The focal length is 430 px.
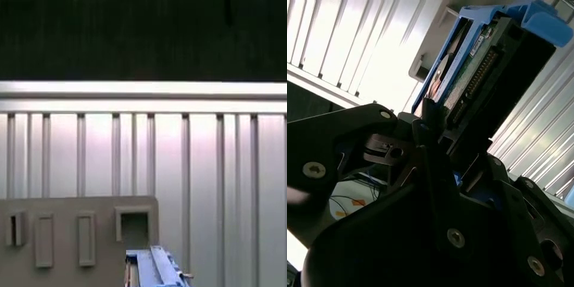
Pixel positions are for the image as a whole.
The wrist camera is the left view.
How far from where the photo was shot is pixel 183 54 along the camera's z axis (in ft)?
4.331

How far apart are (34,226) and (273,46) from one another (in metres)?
1.084

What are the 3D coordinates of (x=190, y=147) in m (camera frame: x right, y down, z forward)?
(0.054, 0.005, 0.494)

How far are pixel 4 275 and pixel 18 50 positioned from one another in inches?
38.16

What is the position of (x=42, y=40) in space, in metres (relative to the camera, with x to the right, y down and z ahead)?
(-0.298, -0.301, 1.311)

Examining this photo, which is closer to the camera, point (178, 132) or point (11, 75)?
point (178, 132)

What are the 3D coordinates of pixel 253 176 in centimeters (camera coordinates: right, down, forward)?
(12.6, 3.8, 49.3)

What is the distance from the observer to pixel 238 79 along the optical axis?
1.319 metres

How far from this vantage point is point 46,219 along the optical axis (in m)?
0.459

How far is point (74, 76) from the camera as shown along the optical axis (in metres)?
1.297

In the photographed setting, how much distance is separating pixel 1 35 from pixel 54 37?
0.155 meters

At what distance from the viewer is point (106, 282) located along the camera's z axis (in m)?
0.459

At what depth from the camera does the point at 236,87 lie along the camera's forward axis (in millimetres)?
505

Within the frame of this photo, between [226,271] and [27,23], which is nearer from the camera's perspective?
[226,271]

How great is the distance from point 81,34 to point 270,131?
93.1 centimetres

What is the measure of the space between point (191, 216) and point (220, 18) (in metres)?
0.988

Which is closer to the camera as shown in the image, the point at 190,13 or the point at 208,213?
the point at 208,213

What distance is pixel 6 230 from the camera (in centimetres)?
44.6

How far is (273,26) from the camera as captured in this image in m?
1.349

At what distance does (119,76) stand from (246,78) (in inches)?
14.81

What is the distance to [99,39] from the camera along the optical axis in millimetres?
1317
